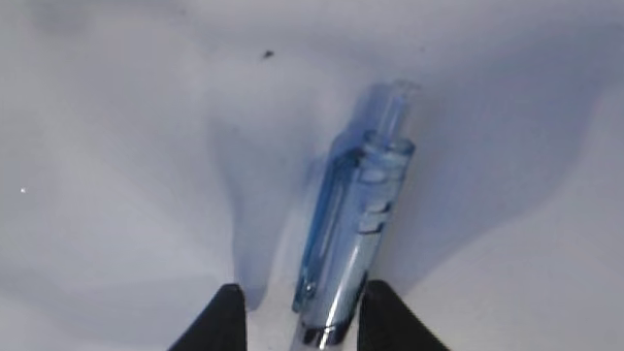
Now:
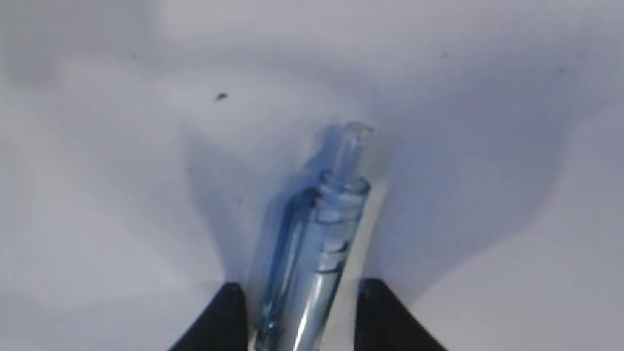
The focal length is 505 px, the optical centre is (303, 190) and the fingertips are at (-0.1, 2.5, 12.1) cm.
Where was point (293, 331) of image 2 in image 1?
[331, 293]
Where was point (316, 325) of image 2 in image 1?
[354, 287]
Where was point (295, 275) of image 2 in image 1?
[335, 236]
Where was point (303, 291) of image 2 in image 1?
[343, 252]
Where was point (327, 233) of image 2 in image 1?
[370, 193]
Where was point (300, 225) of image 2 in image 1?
[341, 187]
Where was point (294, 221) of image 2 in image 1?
[336, 182]
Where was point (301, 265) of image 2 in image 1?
[342, 226]
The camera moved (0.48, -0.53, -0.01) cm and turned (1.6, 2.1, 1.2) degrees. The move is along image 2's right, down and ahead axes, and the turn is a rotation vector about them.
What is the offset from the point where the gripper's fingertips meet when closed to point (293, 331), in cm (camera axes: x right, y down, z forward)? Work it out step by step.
In image 1: (331, 293)
Lens distortion: small
Corrected for the turn = (331, 293) rotated by (-1.6, -2.1, -1.2) degrees = (315, 307)
Parallax in y = 307 - 331 = -24 px
Pixels from centre = 307 - 190 = 117 px
Depth = (focal length * move down - pixels from centre * move ahead) / parallax = (505 * (-0.53) - 117 * (-0.01)) / (-24) = (-267.65 - (-1.17)) / (-24) = -266.48 / (-24) = 11.1 cm
Right of the camera = (x - centre x) * depth / focal length = (293 - 303) * 11.1 / 505 = -0.2 cm
Down from the camera = (y - centre y) * depth / focal length = (331 - 190) * 11.1 / 505 = 3.1 cm
From the fingertips = (right, down, depth) - fingertips = (-0.2, 3.1, 11.1) - (-0.1, 2.5, 12.1) = (-0.1, 0.6, -1.0) cm
Between the fingers? yes
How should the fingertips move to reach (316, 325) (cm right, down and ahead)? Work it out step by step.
In image 1: (354, 287)
Lens distortion: small
Corrected for the turn = (354, 287) rotated by (-1.6, -2.1, -1.2) degrees = (338, 300)
Parallax in y = 300 - 325 = -25 px
Pixels from centre = 300 - 190 = 110 px
Depth = (focal length * move down - pixels from centre * move ahead) / parallax = (505 * (-0.53) - 110 * (-0.01)) / (-25) = (-267.65 - (-1.1)) / (-25) = -266.55 / (-25) = 10.7 cm
Right of the camera = (x - centre x) * depth / focal length = (316 - 303) * 10.7 / 505 = 0.3 cm
Down from the camera = (y - centre y) * depth / focal length = (325 - 190) * 10.7 / 505 = 2.9 cm
From the fingertips = (right, down, depth) - fingertips = (0.3, 2.9, 10.7) - (-0.1, 2.5, 12.1) = (0.4, 0.4, -1.4) cm
Between the fingers? yes
